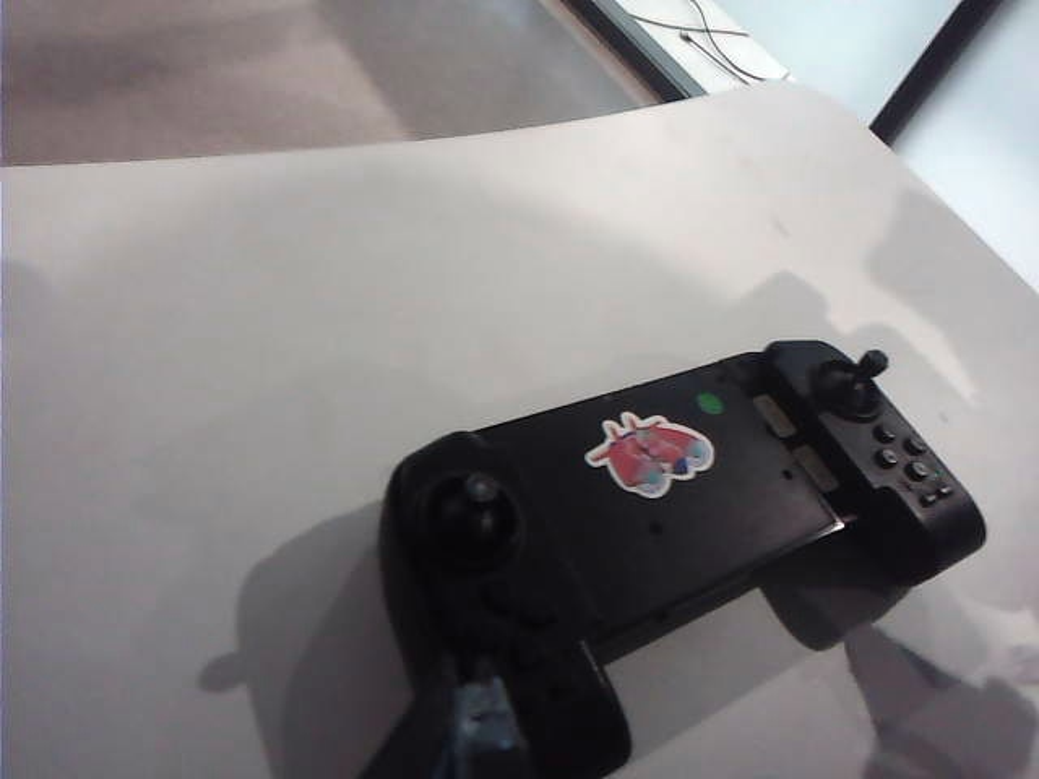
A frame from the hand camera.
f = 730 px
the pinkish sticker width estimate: 36 mm
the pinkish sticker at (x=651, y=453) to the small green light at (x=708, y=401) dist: 41 mm
